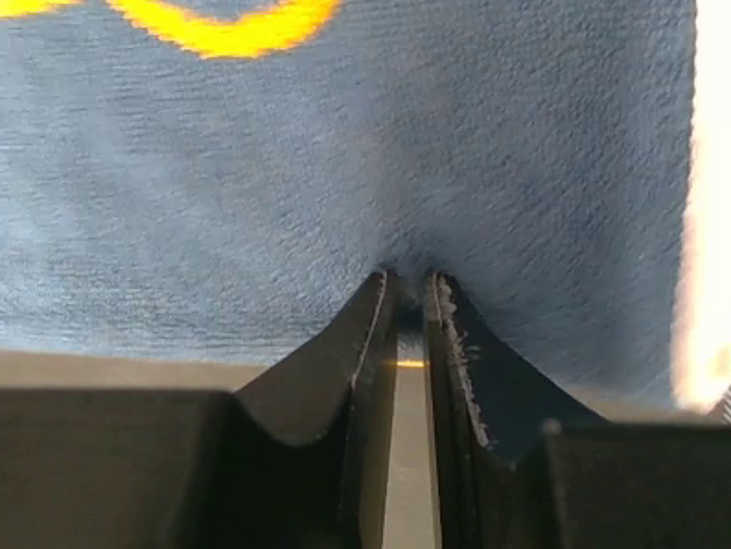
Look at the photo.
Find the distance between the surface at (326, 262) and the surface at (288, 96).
roughly 0.035 meters
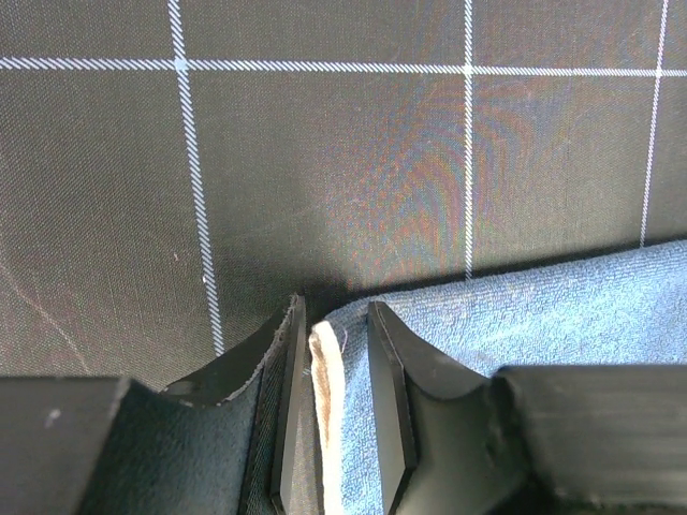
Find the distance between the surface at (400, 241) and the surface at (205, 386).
roughly 0.105 meters
